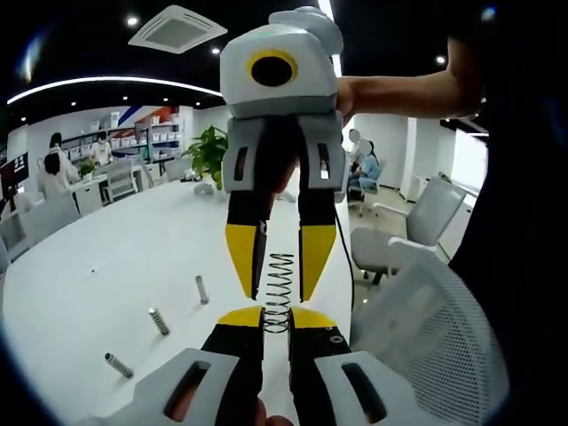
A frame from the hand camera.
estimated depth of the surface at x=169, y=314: 26 cm
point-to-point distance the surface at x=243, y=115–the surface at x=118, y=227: 72 cm
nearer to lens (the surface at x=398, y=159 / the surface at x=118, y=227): The surface at x=118, y=227
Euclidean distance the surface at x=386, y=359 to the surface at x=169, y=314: 36 cm
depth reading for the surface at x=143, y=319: 23 cm
